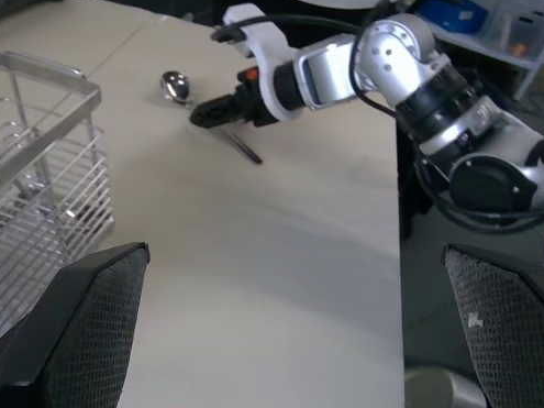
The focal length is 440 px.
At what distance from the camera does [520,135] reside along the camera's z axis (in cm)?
34.9

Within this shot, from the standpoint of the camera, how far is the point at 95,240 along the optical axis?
341 millimetres

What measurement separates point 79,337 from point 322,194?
39.8cm

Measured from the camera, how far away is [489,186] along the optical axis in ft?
1.115

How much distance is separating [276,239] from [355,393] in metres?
0.148

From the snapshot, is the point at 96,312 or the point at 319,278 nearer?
the point at 96,312

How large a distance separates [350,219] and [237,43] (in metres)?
0.204

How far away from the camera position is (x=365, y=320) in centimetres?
34.9

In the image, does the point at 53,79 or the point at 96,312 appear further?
the point at 53,79

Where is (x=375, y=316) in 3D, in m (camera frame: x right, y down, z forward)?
(0.084, 0.091, 0.354)

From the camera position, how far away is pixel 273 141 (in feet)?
1.661

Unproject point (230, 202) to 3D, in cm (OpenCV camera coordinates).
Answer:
(-4.0, -0.1, 41.8)

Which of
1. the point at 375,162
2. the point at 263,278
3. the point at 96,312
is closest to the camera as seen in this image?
the point at 96,312

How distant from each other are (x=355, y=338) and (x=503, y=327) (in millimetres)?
270

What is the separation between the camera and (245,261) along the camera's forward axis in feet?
1.214

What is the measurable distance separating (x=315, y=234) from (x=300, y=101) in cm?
12.8

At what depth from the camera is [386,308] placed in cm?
36.1

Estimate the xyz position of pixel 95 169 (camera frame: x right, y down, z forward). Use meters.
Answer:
(-0.118, -0.023, 0.289)

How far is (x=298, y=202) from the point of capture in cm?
43.7

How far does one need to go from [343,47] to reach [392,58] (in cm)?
4.6

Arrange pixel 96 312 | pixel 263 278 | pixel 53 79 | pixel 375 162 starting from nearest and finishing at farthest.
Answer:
pixel 96 312
pixel 53 79
pixel 263 278
pixel 375 162

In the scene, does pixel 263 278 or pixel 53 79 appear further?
pixel 263 278

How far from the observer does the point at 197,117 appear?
47.6 cm
